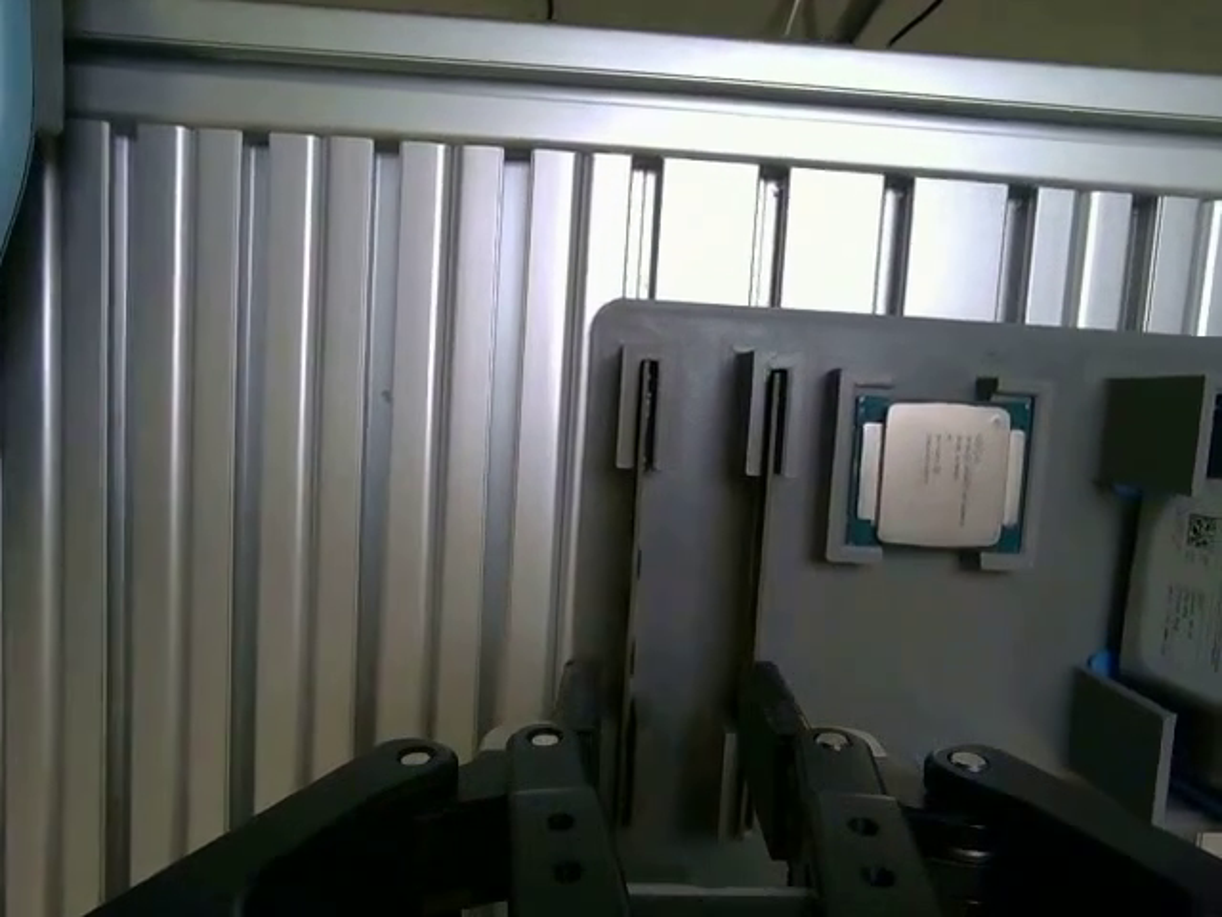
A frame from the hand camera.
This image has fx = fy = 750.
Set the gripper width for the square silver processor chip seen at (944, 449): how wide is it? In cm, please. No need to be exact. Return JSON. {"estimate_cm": 4}
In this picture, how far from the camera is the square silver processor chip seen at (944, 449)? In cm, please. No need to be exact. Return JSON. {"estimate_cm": 22}
